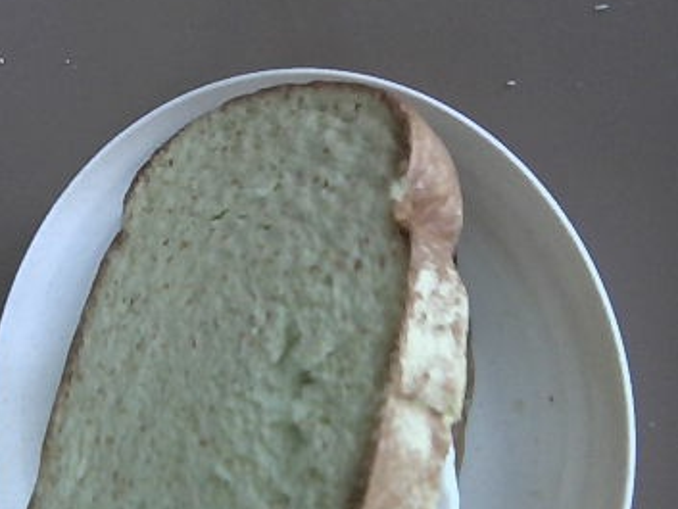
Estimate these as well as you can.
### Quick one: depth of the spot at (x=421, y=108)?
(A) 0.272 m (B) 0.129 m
(A) 0.272 m

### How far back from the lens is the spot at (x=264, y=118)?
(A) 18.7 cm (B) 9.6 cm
(A) 18.7 cm

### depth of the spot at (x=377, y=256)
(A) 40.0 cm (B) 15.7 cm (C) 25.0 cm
(B) 15.7 cm

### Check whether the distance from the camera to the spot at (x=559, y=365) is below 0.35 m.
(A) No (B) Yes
(B) Yes

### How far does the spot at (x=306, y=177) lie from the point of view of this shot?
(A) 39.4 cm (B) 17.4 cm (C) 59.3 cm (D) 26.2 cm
(B) 17.4 cm

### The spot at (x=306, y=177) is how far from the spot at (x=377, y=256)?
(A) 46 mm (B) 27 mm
(B) 27 mm

